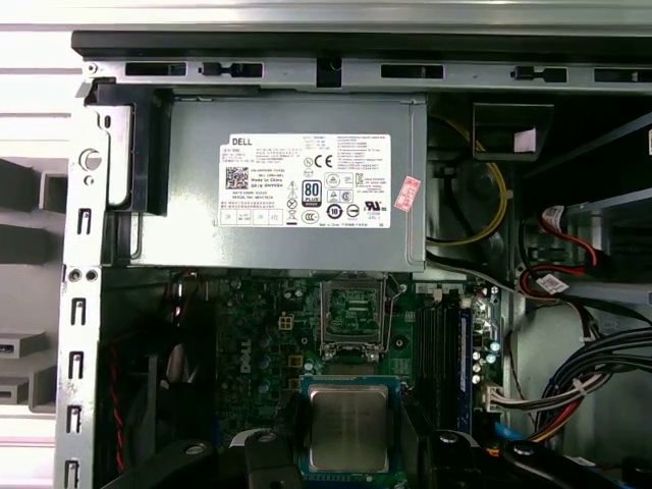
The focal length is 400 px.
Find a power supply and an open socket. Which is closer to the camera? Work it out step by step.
Power supply: pixel (296, 183), depth ≈ 18.1 cm
Open socket: pixel (354, 311), depth ≈ 31.8 cm
Depths: 18.1 < 31.8
Answer: power supply
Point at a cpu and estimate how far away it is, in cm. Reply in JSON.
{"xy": [348, 429], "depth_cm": 14.9}
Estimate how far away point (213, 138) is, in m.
0.183
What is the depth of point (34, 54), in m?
0.351
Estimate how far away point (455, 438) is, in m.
0.110
